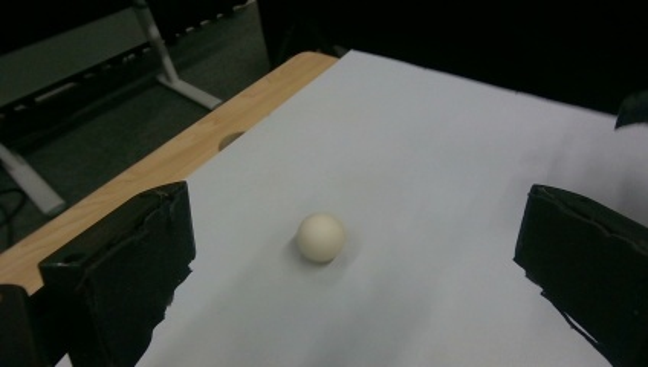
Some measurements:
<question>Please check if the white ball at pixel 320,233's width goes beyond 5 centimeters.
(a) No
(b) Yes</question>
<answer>a</answer>
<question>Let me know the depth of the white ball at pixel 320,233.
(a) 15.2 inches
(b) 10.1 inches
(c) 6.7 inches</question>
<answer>b</answer>
